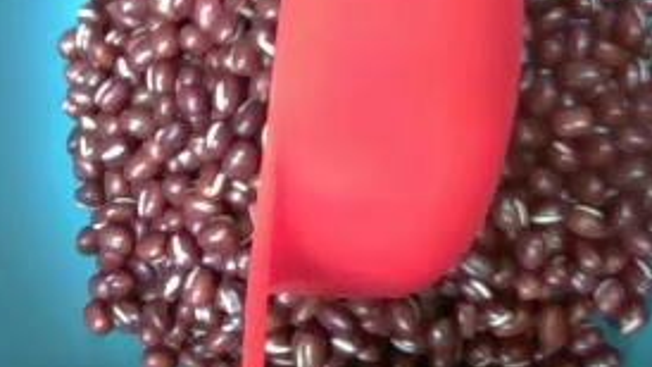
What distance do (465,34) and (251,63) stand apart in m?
0.050

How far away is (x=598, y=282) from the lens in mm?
144

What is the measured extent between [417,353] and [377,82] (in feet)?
0.214

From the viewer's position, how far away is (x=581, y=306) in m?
0.146

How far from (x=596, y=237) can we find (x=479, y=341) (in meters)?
0.028

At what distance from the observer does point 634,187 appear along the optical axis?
0.462 ft

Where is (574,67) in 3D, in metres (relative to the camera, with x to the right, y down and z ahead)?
(0.044, -0.020, 0.139)

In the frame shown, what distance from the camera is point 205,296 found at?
0.148 m

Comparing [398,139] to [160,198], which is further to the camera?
[160,198]

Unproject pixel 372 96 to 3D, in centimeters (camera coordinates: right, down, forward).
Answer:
(0.6, -1.1, 10.2)

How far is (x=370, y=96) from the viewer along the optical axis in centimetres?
10.2

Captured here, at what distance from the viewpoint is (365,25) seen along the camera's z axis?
0.335ft

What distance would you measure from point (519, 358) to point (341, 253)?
5.5 cm

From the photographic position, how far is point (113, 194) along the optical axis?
0.155m

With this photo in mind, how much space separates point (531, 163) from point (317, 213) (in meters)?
0.054

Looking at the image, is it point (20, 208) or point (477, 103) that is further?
point (20, 208)

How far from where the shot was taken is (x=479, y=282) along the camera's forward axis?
14.2cm

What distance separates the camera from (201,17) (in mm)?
146

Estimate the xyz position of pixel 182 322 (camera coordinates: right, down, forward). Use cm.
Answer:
(-2.9, 2.8, 15.6)

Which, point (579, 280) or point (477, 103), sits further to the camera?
point (579, 280)
